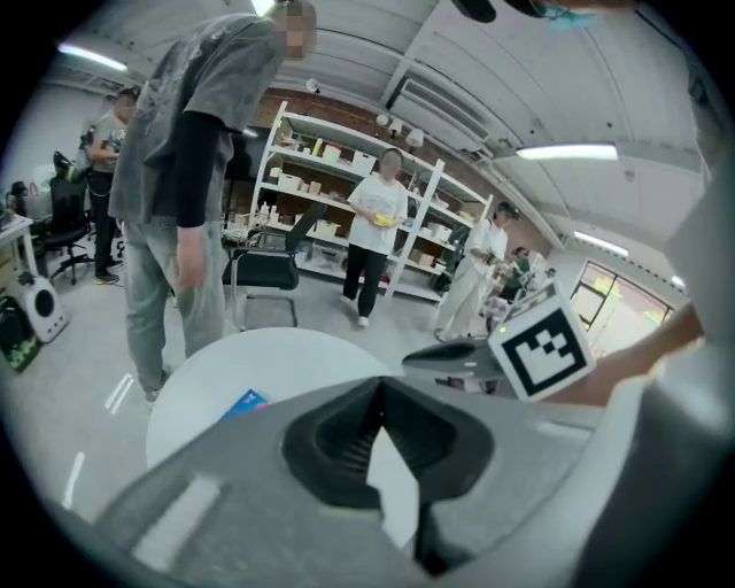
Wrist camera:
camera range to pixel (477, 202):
2.2 m
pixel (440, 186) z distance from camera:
2.3 m
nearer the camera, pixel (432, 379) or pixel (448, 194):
pixel (432, 379)
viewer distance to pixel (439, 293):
2.7 m
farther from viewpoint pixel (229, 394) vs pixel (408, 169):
pixel (408, 169)
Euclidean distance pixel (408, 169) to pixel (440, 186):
0.6 m
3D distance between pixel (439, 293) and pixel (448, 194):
1.6 m
